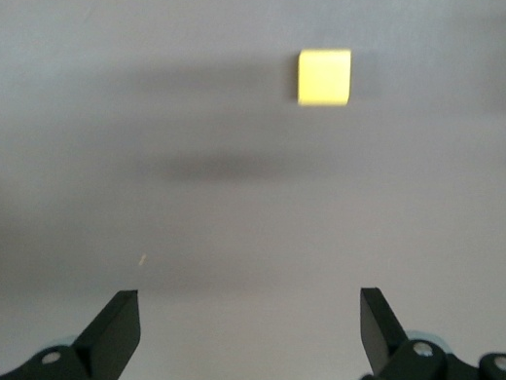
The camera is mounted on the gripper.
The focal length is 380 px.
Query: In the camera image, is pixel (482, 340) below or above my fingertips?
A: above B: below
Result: B
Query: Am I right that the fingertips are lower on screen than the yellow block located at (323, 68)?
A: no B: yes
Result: B
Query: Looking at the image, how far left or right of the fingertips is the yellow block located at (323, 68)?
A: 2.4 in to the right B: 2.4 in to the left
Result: A
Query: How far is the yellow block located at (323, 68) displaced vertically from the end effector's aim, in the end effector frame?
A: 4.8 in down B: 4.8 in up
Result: B
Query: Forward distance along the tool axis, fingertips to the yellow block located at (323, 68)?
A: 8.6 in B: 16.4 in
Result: A
